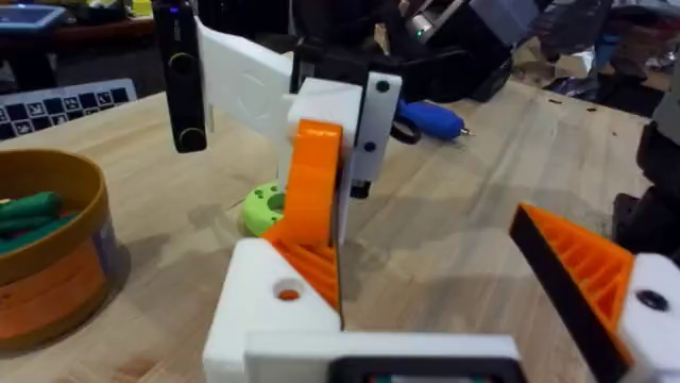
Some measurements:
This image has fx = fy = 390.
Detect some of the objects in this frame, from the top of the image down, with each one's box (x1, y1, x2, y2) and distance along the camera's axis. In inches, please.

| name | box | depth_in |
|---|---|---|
| black and white calibration board | [0, 79, 137, 140] | 49.8 |
| blue screwdriver | [395, 100, 472, 140] | 24.0 |
| orange round container | [0, 150, 116, 350] | 10.3 |
| green plastic ring | [242, 182, 285, 237] | 16.2 |
| green marker | [0, 192, 63, 221] | 10.8 |

